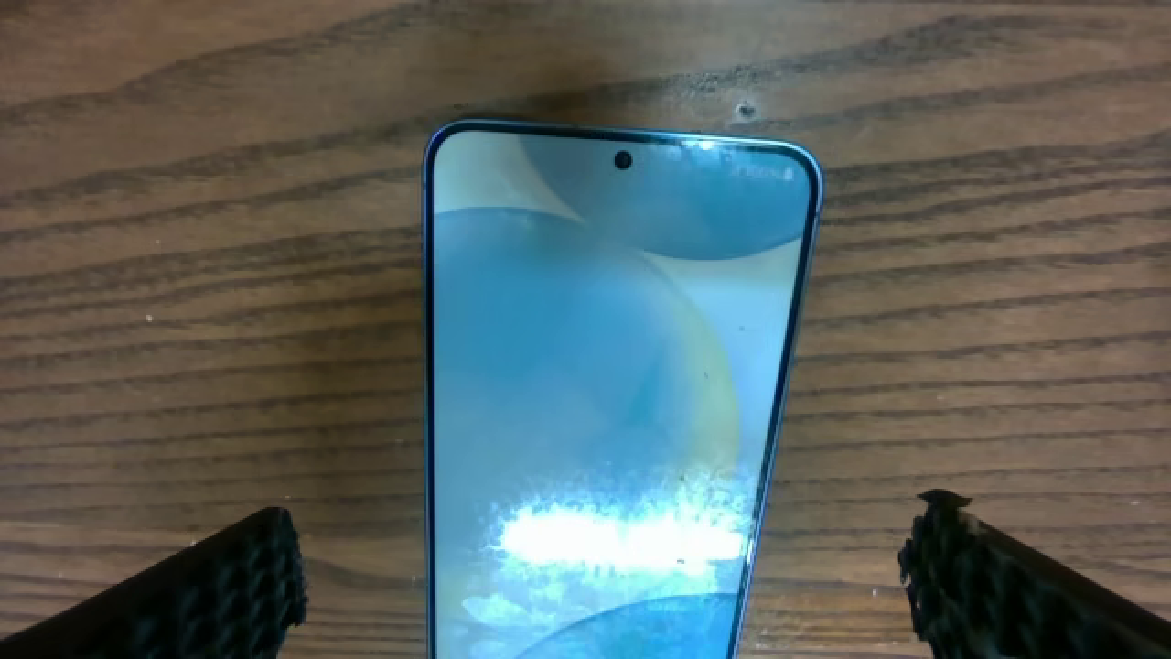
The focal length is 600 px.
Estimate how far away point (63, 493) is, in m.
0.143
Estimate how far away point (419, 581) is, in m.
0.149
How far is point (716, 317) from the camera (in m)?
0.119
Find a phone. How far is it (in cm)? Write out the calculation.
Pixel: (619, 238)
Endpoints: (427, 389), (785, 389)
Size in pixels = 785 - 427 = 358 px
Actual size: about 7.5 cm
Depth = focal length * actual size / size in pixels = 600 * 7.5 / 358 = 12.6 cm
